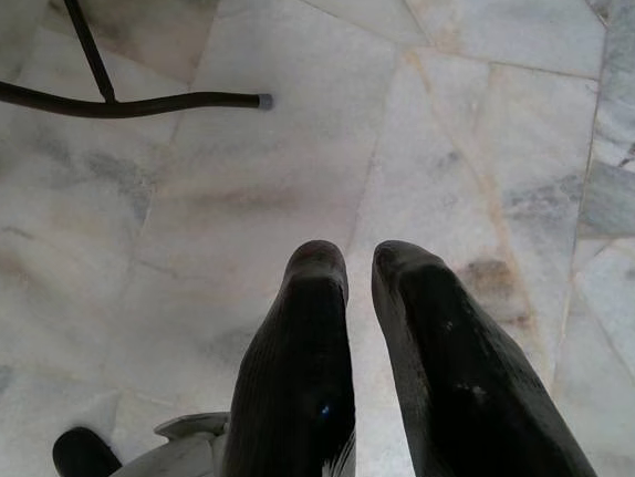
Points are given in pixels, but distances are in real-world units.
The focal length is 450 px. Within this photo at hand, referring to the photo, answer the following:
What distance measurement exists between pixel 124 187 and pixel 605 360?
787 millimetres

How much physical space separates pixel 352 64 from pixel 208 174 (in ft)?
1.003

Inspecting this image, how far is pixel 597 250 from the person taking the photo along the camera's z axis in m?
0.673

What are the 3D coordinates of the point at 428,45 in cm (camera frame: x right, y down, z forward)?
(18.9, -32.6, 74.7)

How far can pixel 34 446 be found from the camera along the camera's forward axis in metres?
0.671

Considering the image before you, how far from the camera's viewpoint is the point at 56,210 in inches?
29.25

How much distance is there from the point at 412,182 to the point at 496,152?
0.142m

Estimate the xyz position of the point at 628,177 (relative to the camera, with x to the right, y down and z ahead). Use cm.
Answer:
(48.2, -9.4, 68.9)

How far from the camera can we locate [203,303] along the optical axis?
69.1 cm

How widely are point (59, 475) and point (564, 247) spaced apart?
0.825 meters

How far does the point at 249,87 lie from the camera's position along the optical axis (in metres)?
0.757

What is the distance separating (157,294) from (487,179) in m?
0.547

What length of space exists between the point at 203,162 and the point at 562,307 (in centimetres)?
60.1

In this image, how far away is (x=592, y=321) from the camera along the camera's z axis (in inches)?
25.89

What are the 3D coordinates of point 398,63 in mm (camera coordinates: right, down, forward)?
(138, -295, 744)

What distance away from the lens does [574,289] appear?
2.183 ft

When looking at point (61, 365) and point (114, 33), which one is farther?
point (114, 33)

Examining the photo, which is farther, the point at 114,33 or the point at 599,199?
the point at 114,33

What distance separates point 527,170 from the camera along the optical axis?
27.46 inches

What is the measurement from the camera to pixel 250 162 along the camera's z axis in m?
0.730

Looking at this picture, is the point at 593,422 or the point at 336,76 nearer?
the point at 593,422
